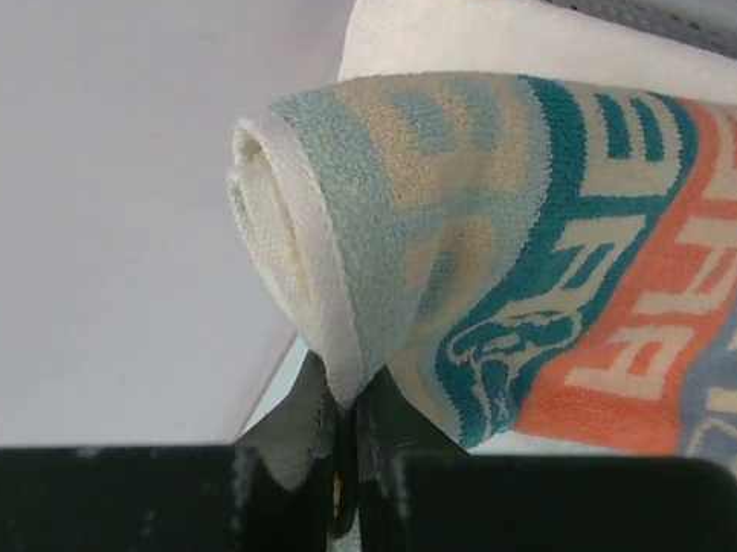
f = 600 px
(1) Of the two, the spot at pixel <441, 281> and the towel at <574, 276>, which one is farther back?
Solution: The towel at <574, 276>
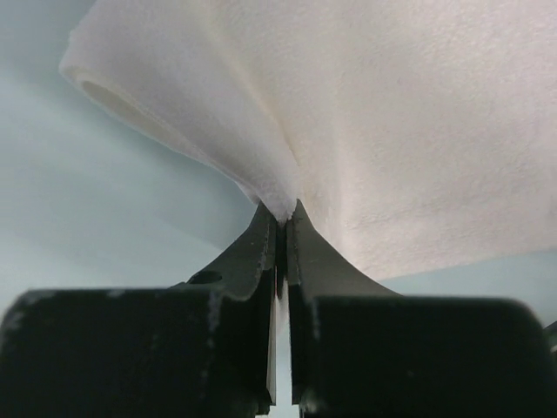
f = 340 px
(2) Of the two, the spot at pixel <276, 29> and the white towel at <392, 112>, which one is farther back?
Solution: The white towel at <392, 112>
